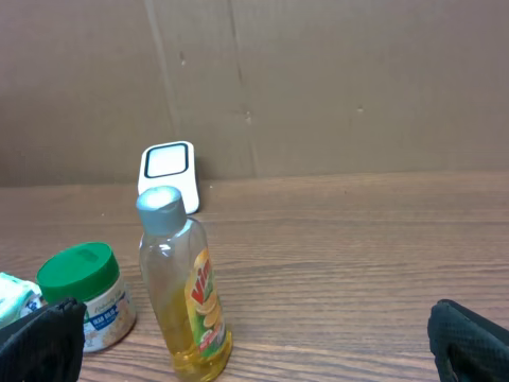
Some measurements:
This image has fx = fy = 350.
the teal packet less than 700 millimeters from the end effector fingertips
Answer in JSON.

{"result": true}

